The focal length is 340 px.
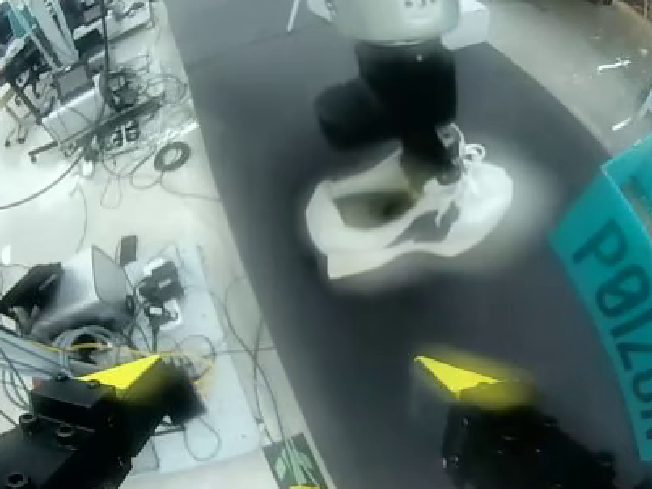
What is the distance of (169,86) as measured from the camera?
6.011ft

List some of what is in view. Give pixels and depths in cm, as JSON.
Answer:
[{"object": "shoe", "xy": [402, 216], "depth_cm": 35.6}]

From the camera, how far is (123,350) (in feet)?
3.089

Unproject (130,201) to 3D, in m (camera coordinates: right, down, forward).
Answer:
(-0.938, -0.205, 1.444)

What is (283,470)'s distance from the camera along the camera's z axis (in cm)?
91.5

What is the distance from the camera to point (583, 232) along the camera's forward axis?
1.146 feet

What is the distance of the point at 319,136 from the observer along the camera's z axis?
1.734 ft

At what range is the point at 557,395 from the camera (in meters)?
0.326

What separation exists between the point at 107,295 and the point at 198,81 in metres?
0.746

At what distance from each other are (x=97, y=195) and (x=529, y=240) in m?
1.837

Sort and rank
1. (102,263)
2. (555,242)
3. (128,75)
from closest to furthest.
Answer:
(555,242), (102,263), (128,75)

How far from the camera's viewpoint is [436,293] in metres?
0.401

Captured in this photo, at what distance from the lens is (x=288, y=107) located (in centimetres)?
56.9

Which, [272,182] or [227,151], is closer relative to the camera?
[272,182]

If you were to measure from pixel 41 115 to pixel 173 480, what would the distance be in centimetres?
205.1

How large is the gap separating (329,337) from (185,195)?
4.153ft

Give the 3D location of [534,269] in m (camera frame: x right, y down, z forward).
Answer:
(0.288, 0.035, 0.406)

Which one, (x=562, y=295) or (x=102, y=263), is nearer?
(x=562, y=295)
